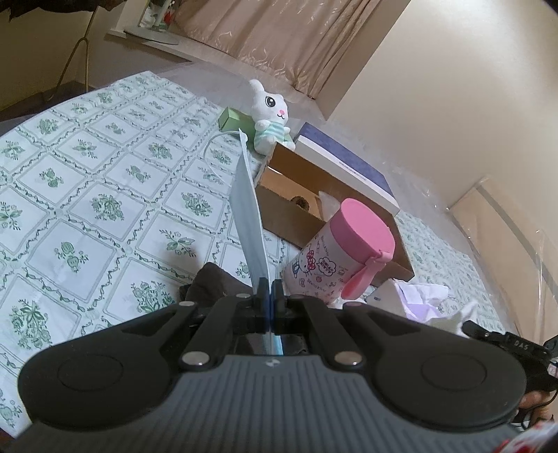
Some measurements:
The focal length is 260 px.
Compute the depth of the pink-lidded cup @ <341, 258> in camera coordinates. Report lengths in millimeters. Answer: 293mm
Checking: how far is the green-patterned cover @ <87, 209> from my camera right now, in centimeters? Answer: 25.4cm
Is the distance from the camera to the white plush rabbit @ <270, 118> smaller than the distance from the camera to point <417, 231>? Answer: yes
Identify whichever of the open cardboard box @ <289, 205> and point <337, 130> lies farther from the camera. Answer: point <337, 130>
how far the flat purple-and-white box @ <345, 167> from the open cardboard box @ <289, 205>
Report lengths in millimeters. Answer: 375mm
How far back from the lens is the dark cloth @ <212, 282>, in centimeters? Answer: 24.3cm
